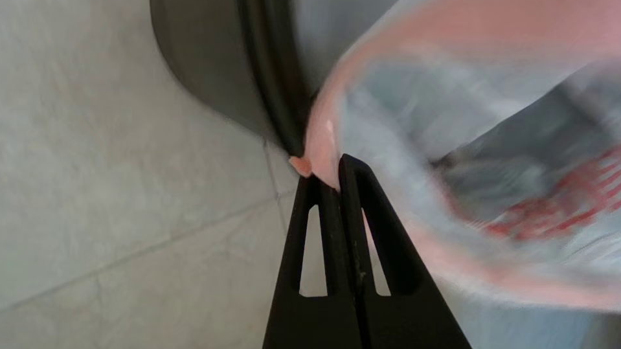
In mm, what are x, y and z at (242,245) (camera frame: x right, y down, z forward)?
(-77, 79, 468)

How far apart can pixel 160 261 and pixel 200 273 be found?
0.05 meters

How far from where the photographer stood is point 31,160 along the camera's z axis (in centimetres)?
34.7

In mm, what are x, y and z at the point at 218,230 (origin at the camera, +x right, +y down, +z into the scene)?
(-100, 60, 450)

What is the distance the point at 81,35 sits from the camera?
346 millimetres

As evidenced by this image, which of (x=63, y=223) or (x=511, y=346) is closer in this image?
(x=63, y=223)

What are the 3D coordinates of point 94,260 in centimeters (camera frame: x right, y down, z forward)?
(-20.7, 8.2, 39.1)

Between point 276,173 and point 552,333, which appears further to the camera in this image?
point 552,333

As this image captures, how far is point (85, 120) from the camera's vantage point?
0.36 metres

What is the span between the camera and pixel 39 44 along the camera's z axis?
33.2 centimetres

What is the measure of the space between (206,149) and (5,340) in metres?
0.25

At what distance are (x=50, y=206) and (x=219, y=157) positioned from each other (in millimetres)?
161

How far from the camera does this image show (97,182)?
379 mm

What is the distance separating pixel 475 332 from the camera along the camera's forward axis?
0.71 m

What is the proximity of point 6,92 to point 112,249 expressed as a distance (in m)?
0.16

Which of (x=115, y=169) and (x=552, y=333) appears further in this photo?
(x=552, y=333)

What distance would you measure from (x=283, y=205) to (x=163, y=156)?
148mm

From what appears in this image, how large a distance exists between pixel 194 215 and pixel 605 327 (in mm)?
991

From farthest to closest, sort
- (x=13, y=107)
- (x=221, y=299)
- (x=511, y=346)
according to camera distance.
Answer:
(x=511, y=346) > (x=221, y=299) > (x=13, y=107)

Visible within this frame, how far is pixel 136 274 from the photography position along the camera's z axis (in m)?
0.41

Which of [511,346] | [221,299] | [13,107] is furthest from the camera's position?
[511,346]

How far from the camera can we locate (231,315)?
0.48m

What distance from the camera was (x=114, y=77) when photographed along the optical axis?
368 mm
